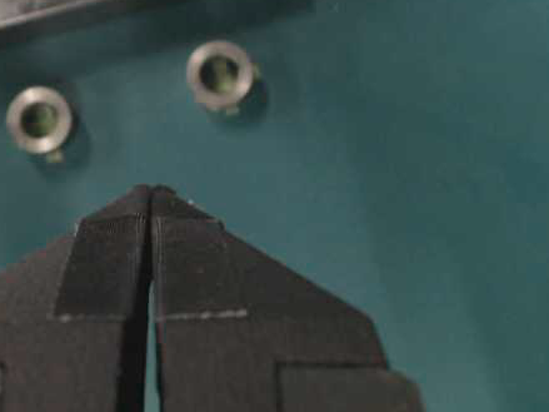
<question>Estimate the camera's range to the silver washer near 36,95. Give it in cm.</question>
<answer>Roughly 31.2 centimeters</answer>
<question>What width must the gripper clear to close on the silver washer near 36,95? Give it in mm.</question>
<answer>Roughly 25 millimeters</answer>
